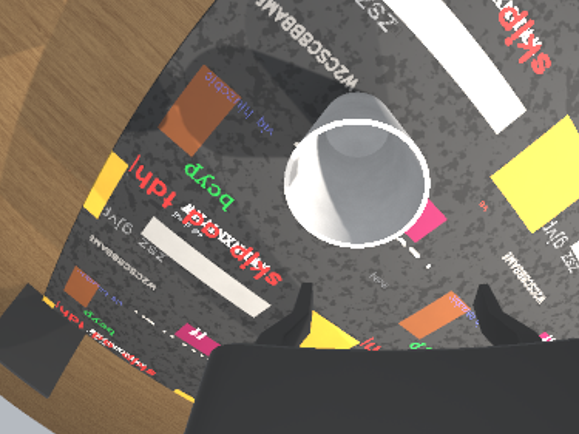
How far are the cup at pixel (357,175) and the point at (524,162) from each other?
16.0 cm
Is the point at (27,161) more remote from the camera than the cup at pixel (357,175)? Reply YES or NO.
YES
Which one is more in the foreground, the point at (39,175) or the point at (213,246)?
the point at (213,246)
